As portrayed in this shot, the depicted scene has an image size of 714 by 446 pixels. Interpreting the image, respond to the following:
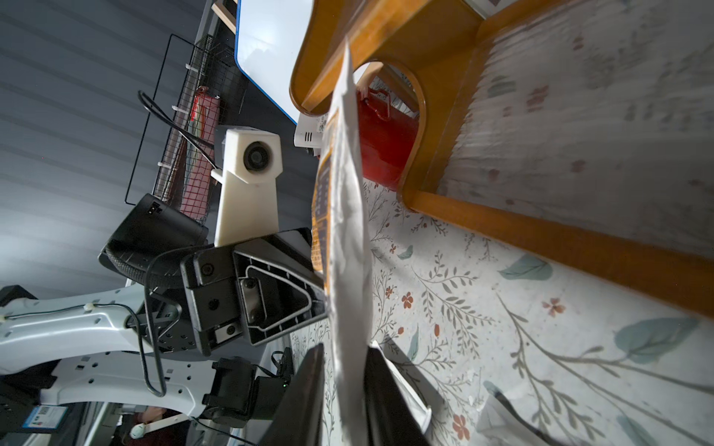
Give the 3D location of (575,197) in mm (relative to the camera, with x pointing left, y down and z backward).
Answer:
(-139, -12, -151)

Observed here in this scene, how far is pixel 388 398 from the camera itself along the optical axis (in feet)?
0.222

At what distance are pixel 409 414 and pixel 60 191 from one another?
0.812 m

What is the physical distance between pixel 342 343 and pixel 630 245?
13.2cm

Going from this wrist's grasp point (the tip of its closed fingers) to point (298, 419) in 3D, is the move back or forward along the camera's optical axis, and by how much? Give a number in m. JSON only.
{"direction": "back", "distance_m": 0.031}

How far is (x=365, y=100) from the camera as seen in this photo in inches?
10.57

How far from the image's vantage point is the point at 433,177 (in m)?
0.263

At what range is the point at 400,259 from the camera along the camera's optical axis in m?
0.292

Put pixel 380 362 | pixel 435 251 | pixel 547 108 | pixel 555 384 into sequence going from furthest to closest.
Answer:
pixel 435 251, pixel 547 108, pixel 555 384, pixel 380 362

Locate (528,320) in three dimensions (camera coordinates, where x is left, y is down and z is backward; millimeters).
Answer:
(-114, 60, -156)

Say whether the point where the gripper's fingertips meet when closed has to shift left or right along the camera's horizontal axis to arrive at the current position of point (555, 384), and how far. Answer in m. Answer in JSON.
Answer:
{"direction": "right", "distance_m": 0.113}

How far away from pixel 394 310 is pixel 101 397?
39.9 centimetres

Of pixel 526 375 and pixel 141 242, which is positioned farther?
pixel 141 242

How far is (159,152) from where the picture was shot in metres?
0.586

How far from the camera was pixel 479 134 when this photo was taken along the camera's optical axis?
0.773ft

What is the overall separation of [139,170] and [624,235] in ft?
2.558

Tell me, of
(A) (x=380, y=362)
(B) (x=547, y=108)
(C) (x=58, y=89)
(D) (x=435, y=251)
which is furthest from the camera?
(C) (x=58, y=89)

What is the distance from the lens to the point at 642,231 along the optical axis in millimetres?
123

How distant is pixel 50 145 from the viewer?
0.528 m

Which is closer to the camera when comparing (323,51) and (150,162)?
(323,51)

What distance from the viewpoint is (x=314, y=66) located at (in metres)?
0.209

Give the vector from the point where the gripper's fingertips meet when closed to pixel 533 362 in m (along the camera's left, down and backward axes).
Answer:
(-0.110, 0.029, -0.052)

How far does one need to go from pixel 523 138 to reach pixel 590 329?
0.130m

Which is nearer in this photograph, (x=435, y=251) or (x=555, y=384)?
(x=555, y=384)

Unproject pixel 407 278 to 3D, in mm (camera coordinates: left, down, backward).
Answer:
(-67, 60, -271)

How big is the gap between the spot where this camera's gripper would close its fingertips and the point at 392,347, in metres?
0.186

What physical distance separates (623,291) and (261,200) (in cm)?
20.7
